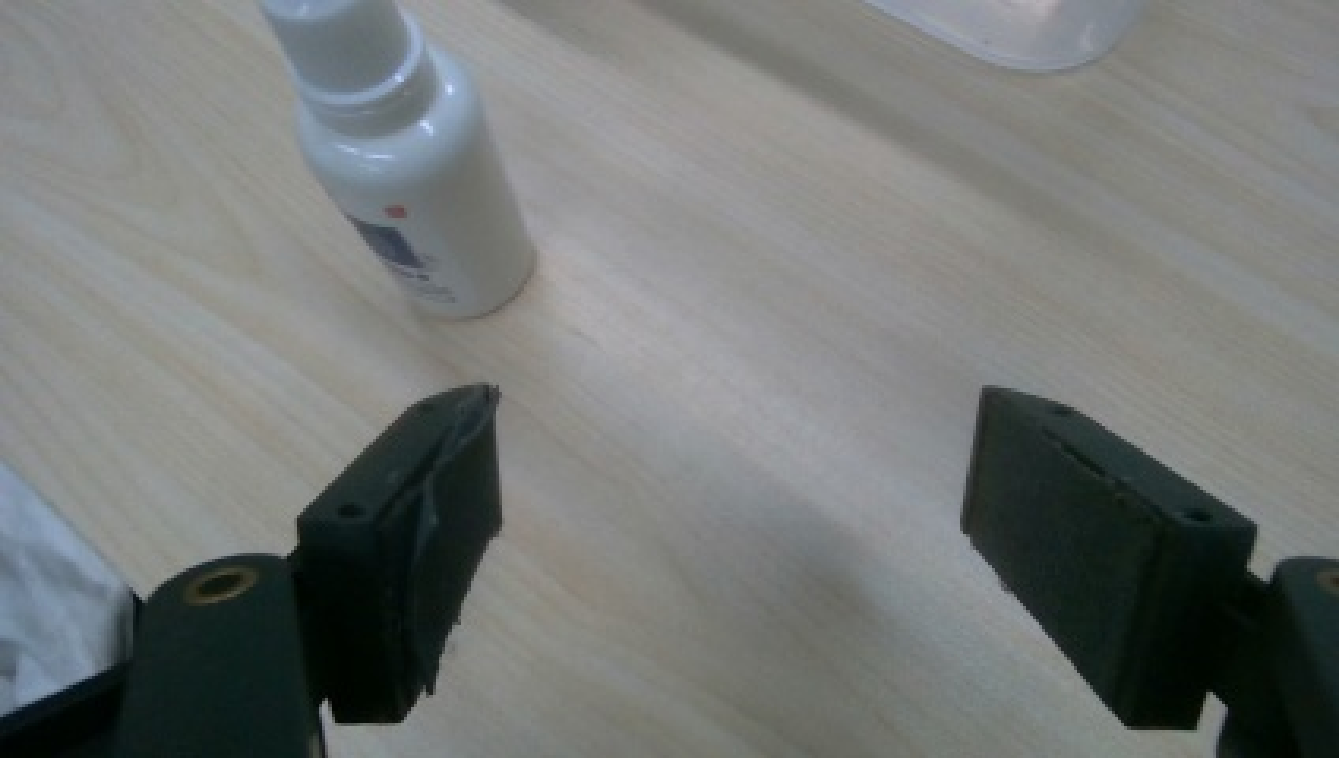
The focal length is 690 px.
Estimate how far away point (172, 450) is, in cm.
14.4
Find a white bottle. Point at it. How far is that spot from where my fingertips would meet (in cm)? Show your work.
Where the fingertips would meet: pixel (722, 418), depth: about 11.2 cm
White bottle: pixel (393, 131), depth: about 10.4 cm
Ahead = object depth - fingertip depth = 10.4 - 11.2 = -0.8 cm
Right of the fingertips: about -5.1 cm
Down from the fingertips: about -4.4 cm
Total distance = sqrt(ahead^2 + right^2 + down^2) = sqrt((-0.8)^2 + (-5.1)^2 + (-4.4)^2) = 6.8 cm
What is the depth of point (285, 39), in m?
0.090
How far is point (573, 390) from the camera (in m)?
0.147
